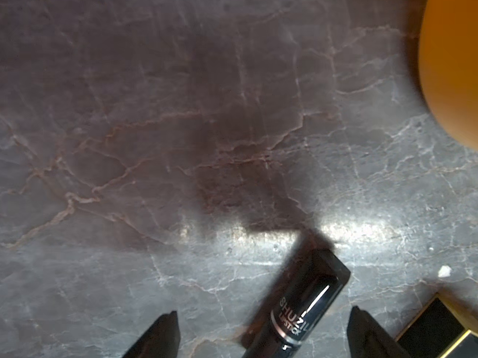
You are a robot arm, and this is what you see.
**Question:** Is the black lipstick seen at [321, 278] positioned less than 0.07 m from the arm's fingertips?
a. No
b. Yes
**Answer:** b

